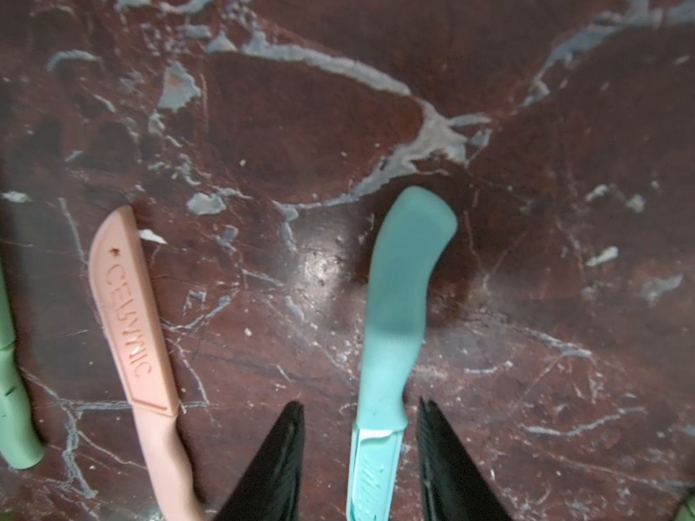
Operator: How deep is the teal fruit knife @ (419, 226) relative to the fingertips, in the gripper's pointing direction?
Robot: 0.7 inches
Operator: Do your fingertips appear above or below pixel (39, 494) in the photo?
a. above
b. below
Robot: a
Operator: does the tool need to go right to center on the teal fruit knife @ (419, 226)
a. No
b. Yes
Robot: b
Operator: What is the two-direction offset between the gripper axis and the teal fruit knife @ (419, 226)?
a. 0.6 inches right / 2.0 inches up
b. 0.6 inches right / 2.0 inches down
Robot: a
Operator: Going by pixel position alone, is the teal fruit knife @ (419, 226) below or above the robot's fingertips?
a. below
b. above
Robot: b
